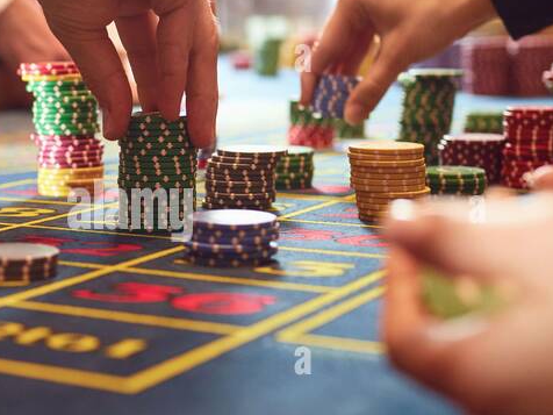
Q: What's the real length of the green chip stack at 156,173, longest dimension in inches?
A: Approximately 2.0 inches
Q: Set the gripper width for the green chip stack at 156,173: how wide is it in inches?
A: Approximately 1.3 inches
